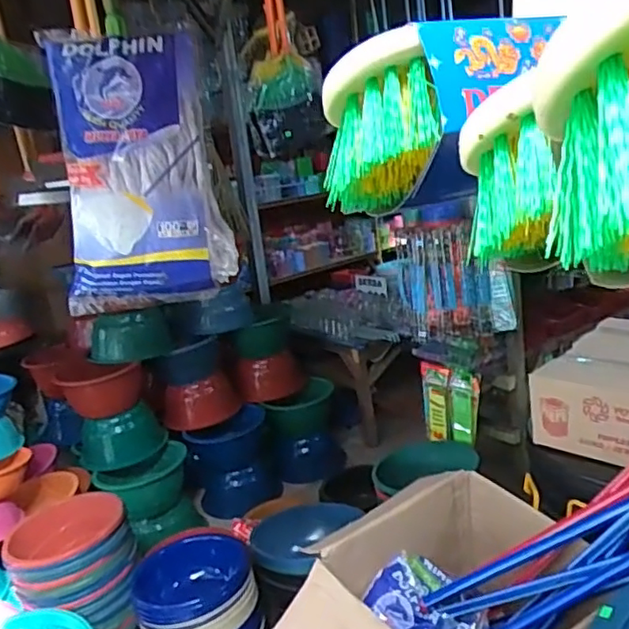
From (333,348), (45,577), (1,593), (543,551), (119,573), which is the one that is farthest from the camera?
(333,348)

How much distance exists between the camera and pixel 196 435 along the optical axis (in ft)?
8.427

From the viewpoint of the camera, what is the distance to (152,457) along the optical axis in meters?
2.412

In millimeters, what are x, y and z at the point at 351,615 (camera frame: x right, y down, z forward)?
(60, 491, 995)

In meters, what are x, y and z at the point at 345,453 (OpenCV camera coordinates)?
(0.147, 0.665, 2.908)

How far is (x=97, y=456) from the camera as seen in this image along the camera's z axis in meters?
2.334

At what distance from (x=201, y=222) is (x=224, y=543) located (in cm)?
125.4

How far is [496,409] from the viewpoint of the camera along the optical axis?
91.29 inches

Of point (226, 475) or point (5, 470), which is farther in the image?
point (226, 475)

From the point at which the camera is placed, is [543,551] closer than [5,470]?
Yes

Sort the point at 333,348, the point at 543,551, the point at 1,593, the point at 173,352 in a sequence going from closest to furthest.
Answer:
the point at 543,551
the point at 1,593
the point at 173,352
the point at 333,348

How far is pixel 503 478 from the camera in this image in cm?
238.2

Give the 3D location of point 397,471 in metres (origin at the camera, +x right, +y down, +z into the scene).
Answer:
(0.293, 0.553, 2.154)

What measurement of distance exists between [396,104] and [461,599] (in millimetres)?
1016

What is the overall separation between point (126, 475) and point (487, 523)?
61.90 inches

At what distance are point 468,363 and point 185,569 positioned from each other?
3.895ft

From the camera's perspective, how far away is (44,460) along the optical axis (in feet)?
7.468

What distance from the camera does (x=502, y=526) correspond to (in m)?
1.250

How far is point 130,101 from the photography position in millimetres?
659

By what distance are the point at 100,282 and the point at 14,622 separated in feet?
3.498

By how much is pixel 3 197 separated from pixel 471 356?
62.48 inches

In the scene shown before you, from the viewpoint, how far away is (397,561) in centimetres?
108.5
